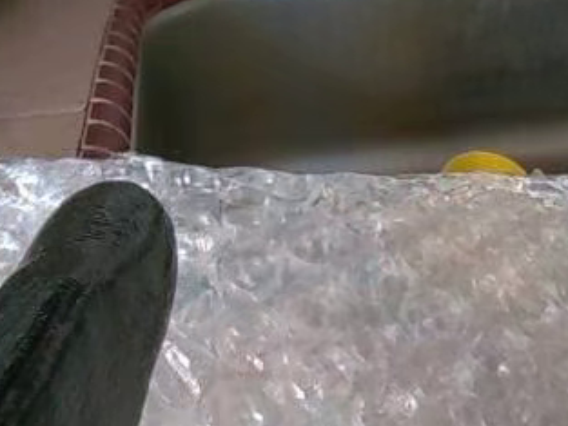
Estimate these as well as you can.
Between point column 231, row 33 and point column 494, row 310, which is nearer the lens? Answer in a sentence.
Point column 494, row 310 is nearer.
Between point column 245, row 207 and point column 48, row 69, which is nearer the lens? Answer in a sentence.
Point column 245, row 207 is nearer.
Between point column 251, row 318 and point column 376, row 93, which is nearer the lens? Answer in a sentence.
Point column 251, row 318 is nearer.
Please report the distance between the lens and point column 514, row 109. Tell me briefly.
Maybe 50.6 cm.
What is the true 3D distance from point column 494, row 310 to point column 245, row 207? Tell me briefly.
Best guess: 4.8 cm.
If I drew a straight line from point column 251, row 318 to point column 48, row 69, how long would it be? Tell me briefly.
Approximately 23.8 cm.
